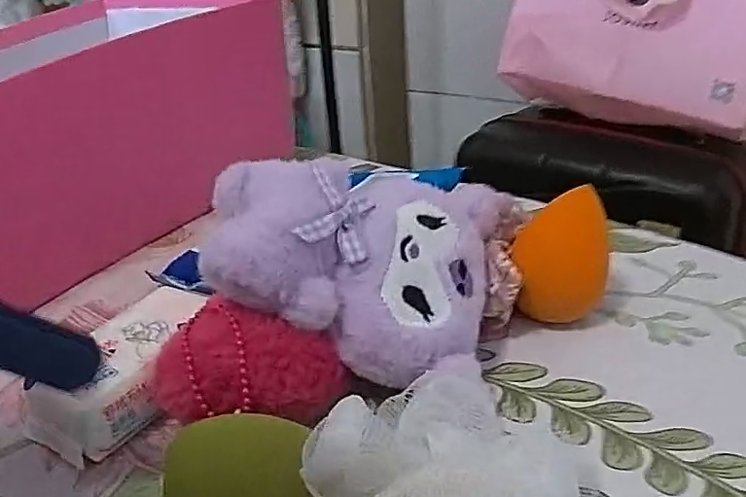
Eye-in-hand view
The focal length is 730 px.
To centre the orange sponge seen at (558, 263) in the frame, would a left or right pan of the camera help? Right
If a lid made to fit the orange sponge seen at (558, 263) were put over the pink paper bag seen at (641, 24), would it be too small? Yes
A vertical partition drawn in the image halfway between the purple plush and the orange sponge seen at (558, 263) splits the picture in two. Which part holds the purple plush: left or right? Left
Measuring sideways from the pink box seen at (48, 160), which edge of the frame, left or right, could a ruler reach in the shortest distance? Left
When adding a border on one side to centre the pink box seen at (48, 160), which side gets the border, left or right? Left
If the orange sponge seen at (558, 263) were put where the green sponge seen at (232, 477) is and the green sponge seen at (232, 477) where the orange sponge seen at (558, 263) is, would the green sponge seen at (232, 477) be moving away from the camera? Yes
